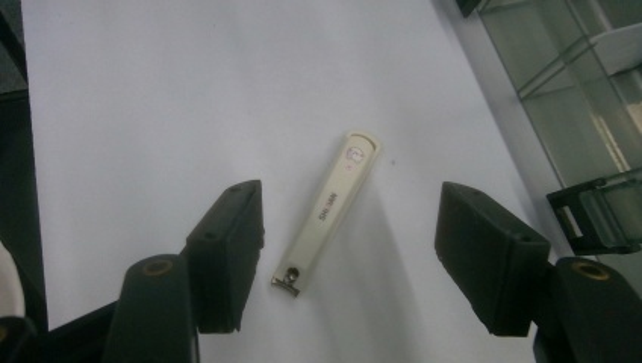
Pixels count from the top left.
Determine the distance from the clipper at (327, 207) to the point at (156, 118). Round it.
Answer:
3 inches.
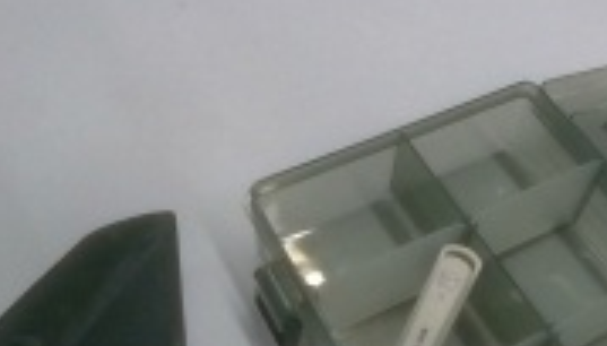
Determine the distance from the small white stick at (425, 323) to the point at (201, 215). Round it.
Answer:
4 inches.
